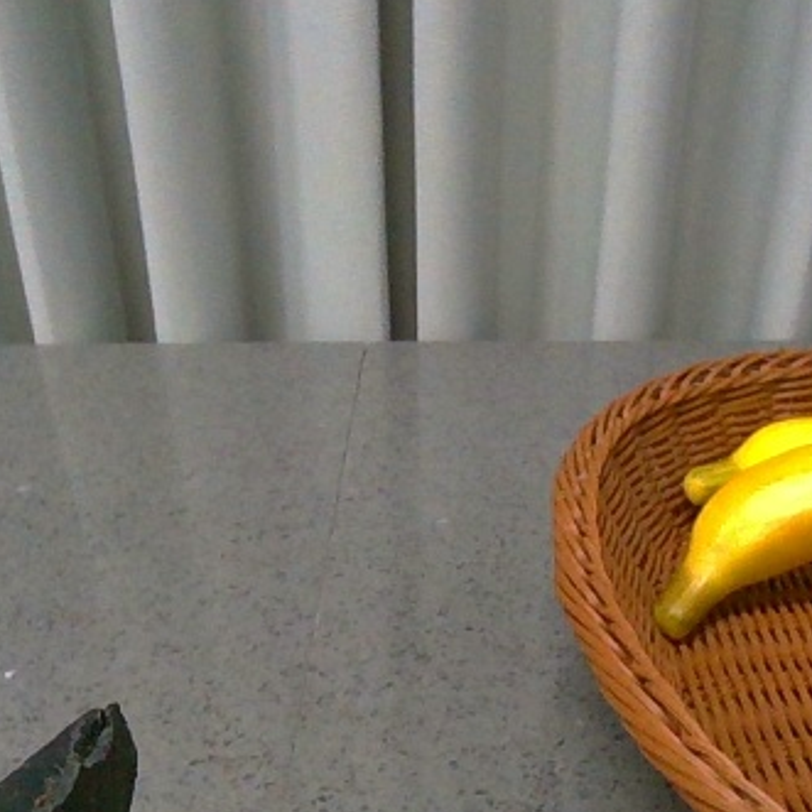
The gap from the gripper tips to the brown wicker basket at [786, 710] is around twenty-five centimetres.
